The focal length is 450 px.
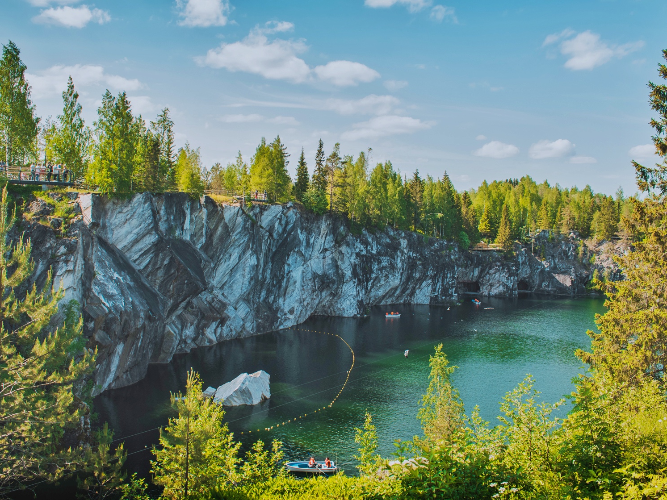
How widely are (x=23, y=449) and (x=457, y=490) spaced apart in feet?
59.0

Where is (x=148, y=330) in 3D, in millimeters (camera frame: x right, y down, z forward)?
(-16234, 7065, 38778)

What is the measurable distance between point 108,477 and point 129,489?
1.93 metres

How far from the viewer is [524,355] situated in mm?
52393

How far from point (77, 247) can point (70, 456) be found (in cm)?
1749

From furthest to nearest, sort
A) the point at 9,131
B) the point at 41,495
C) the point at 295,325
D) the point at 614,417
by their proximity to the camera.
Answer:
the point at 295,325, the point at 9,131, the point at 41,495, the point at 614,417

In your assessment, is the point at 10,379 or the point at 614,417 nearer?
the point at 614,417

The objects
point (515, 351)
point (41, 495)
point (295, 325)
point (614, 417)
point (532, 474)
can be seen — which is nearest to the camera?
point (532, 474)

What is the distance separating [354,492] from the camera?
11609 millimetres

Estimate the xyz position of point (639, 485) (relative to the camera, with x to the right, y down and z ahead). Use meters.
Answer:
(5.83, 4.50, 8.76)

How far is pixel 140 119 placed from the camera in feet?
162

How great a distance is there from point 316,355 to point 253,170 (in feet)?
101

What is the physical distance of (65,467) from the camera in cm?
2126

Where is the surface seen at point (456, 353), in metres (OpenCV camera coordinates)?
(14.34, 12.12, 53.02)

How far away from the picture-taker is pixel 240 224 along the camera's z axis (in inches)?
2217

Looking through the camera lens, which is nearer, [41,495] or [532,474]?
[532,474]

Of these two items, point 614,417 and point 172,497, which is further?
point 172,497

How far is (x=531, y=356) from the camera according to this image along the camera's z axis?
52.2m

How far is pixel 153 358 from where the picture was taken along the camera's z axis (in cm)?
4441

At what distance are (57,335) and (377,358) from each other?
35.9 meters

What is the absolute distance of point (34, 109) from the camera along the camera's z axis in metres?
41.7

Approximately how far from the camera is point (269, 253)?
2448 inches

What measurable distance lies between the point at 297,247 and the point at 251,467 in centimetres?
4887
